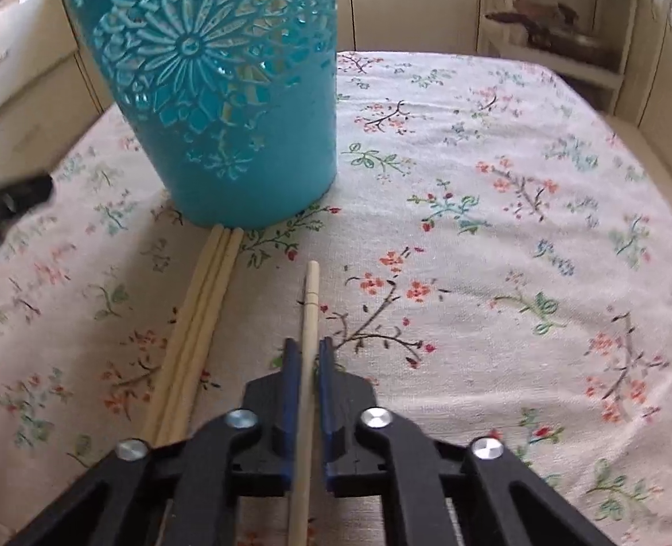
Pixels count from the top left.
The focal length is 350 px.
### From this vantage point, how far off is pixel x=504, y=32? (in mm) Leave out the unit.
591

### quick q: pixel x=272, y=103 under 70mm from the cam? (yes/no)
No

### From where the camera is, is pixel x=327, y=354 the more distant one compared to pixel x=346, y=411? (yes/no)
Yes

### Could you check which is nearer to the camera, pixel x=172, y=148 or pixel x=408, y=165?
pixel x=172, y=148

### distance camera pixel x=156, y=475
(in mm) Leave out the unit.
61

